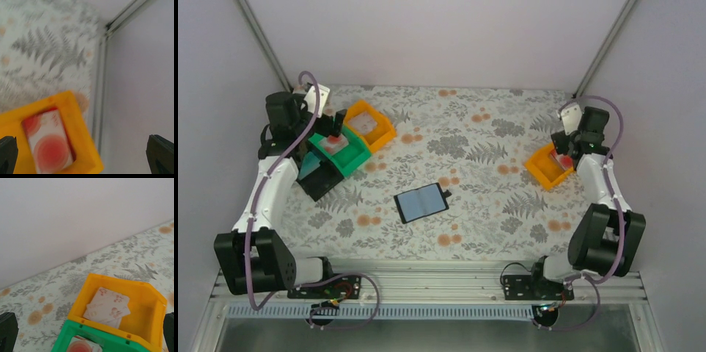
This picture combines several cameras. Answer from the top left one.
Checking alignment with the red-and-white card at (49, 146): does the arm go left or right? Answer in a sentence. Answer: In this image, the red-and-white card at (49, 146) sits on the gripper's left.
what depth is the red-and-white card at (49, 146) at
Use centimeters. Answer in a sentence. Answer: The camera is separated from the red-and-white card at (49, 146) by 22.7 centimeters.
